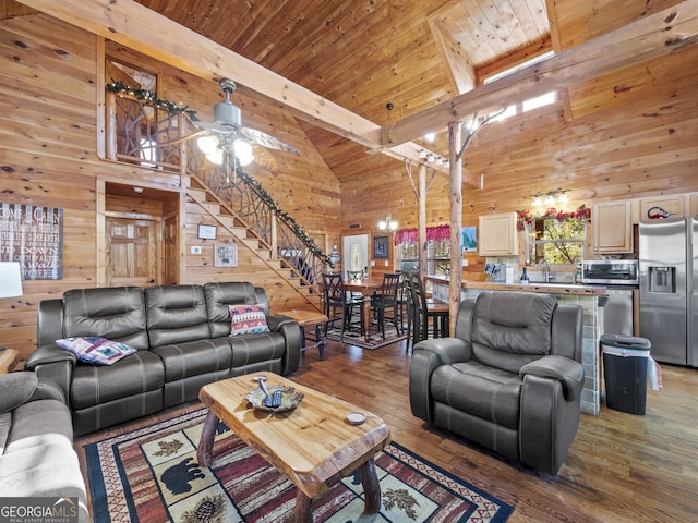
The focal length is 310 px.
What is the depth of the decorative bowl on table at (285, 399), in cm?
180.7
